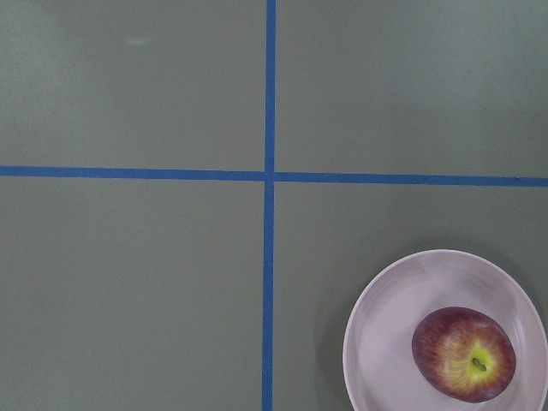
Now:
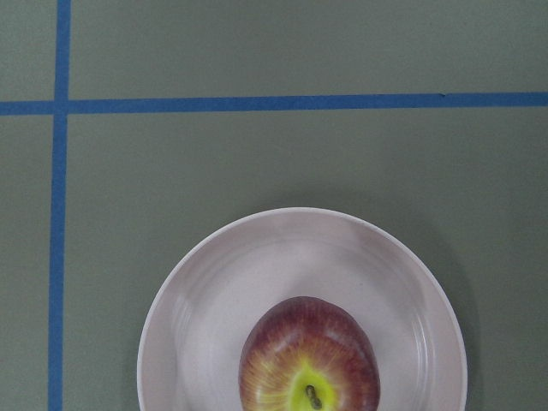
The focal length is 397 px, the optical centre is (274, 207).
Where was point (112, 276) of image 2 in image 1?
[307, 295]
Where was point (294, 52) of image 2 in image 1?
[424, 147]
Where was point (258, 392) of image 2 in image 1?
[451, 361]
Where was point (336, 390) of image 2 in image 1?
[496, 358]
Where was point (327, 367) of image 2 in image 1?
[490, 345]
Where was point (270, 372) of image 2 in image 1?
[458, 348]
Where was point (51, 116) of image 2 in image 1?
[263, 182]
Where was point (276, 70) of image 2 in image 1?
[413, 158]
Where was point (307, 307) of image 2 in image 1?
[467, 311]
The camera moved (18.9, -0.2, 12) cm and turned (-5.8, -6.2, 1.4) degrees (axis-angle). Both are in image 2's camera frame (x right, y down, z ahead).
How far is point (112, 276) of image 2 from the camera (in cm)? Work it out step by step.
Match in image 1: (307, 295)
Lens distortion: small
Without the rotation = (307, 295) rotated by (5.8, 6.2, -1.4) degrees = (352, 253)
Parallax in x = 352 − 112 = 240 px
Pixels from centre = 352 − 274 = 78 px
Depth = (focal length × move right − pixels from centre × move ahead) / parallax = (397 × 18.9 − 78 × 12) / 240 = (7503.3 − 936) / 240 = 6567.3 / 240 = 27.4 cm
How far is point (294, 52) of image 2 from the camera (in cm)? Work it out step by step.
Match in image 1: (424, 147)
Lens distortion: small
Without the rotation = (424, 147) rotated by (5.8, 6.2, -1.4) degrees = (477, 97)
Parallax in x = 477 − 294 = 183 px
Pixels from centre = 477 − 274 = 203 px
Depth = (focal length × move right − pixels from centre × move ahead) / parallax = (397 × 18.9 − 203 × 12) / 183 = (7503.3 − 2436) / 183 = 5067.3 / 183 = 27.7 cm
